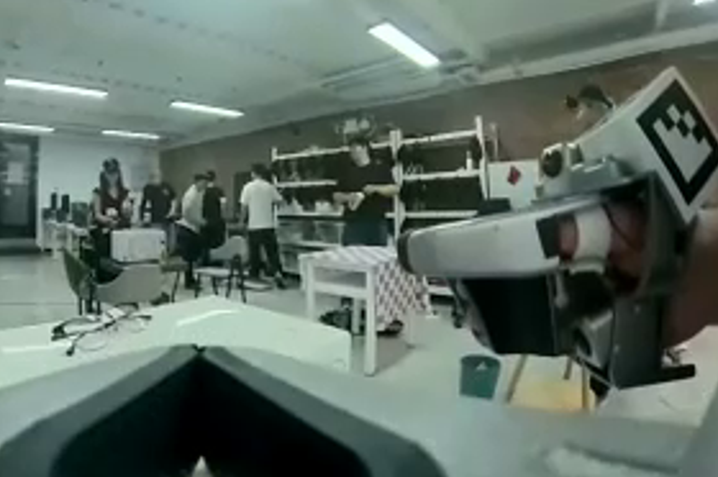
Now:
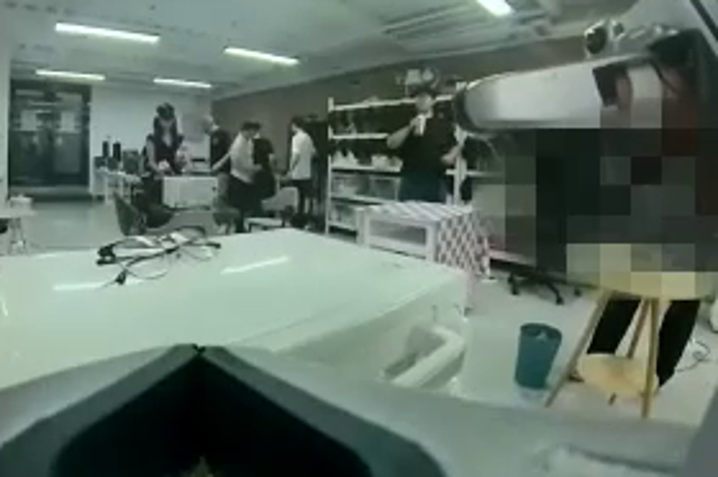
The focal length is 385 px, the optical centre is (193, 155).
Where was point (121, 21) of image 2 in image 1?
[70, 76]
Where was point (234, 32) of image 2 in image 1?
[180, 86]
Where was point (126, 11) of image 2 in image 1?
[75, 66]
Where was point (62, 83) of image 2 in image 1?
[10, 134]
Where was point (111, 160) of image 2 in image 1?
[59, 211]
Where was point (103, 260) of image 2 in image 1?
[54, 337]
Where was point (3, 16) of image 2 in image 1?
out of view
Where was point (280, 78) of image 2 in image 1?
[225, 129]
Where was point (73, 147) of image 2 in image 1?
[20, 198]
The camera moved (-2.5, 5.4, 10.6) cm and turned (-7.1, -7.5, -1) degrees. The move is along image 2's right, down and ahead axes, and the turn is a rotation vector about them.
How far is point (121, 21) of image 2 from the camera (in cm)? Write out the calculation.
Same point in image 1: (70, 76)
Lens distortion: small
With the camera's turn undone = (70, 76) rotated by (7.1, 7.5, 1) degrees = (122, 26)
Shift in y = 26 - 21 = 5 px, too small to triangulate
Depth by eye ~ 497.3 cm
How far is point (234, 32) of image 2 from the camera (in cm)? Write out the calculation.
Same point in image 1: (180, 86)
Lens distortion: small
With the camera's turn undone = (180, 86) rotated by (7.1, 7.5, 1) degrees = (233, 35)
Shift in y = 35 - 32 = 3 px, too small to triangulate
Depth by eye ~ 504.0 cm
